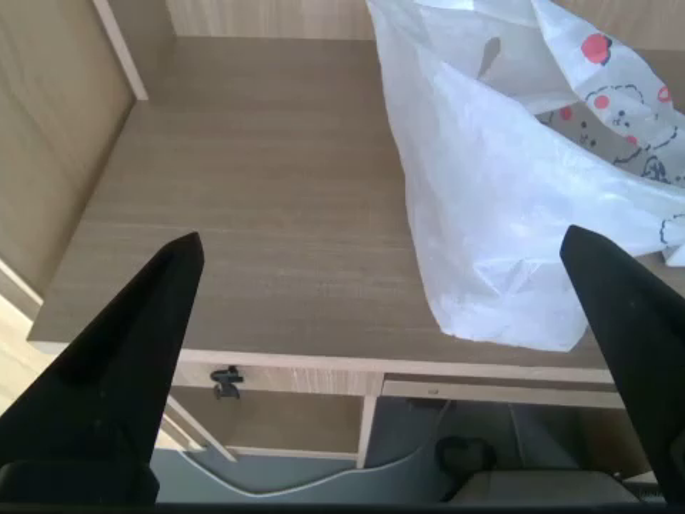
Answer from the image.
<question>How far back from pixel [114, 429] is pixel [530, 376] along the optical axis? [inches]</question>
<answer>~13.0 in.</answer>
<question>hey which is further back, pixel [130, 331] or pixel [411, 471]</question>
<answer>Pixel [411, 471].</answer>
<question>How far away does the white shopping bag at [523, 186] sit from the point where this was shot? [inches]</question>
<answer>~11.4 in.</answer>
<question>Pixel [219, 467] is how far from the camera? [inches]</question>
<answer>~39.4 in.</answer>
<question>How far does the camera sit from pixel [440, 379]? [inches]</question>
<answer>~19.4 in.</answer>
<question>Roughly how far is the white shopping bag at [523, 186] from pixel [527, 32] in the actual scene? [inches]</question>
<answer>~8.8 in.</answer>
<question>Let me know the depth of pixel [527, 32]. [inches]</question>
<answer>~17.1 in.</answer>
